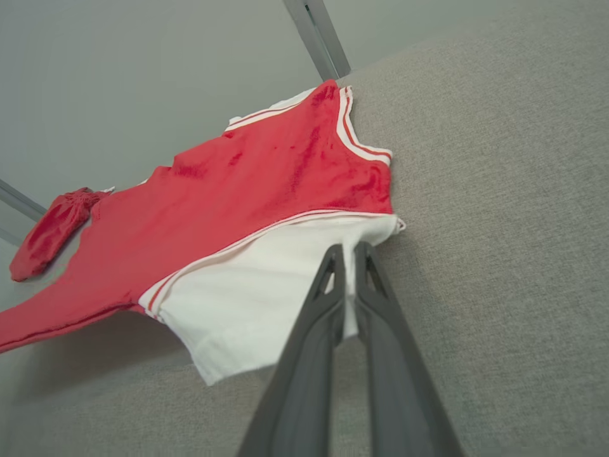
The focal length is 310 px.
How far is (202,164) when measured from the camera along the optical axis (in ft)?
1.25

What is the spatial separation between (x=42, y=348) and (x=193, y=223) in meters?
0.22

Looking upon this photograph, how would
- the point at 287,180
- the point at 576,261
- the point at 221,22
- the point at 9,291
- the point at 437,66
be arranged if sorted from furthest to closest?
the point at 221,22 > the point at 9,291 > the point at 437,66 > the point at 287,180 > the point at 576,261

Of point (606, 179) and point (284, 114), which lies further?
point (284, 114)

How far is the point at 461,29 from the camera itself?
0.34 metres

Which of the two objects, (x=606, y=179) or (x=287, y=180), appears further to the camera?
(x=287, y=180)

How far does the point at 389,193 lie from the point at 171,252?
0.20 metres

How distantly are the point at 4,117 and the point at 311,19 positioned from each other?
2.529 feet

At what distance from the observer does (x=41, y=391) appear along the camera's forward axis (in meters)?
0.31

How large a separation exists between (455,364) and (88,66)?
0.88 m

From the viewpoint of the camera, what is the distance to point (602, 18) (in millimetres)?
239

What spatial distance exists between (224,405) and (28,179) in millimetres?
1043

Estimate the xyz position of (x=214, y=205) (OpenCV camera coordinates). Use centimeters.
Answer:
(-8.7, -2.2, 31.4)

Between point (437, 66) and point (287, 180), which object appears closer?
point (287, 180)

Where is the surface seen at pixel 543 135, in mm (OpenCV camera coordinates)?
(163, -64, 194)

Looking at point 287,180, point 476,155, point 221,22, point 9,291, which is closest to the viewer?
point 476,155

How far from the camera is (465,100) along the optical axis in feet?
0.82

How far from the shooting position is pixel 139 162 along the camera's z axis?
2.850ft

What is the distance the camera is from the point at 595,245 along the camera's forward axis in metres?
0.14

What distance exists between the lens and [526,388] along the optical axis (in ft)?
0.43

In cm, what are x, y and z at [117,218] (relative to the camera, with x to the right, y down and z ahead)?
(-23.4, -1.2, 41.6)

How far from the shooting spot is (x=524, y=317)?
14.6 centimetres

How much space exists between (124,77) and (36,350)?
596 millimetres
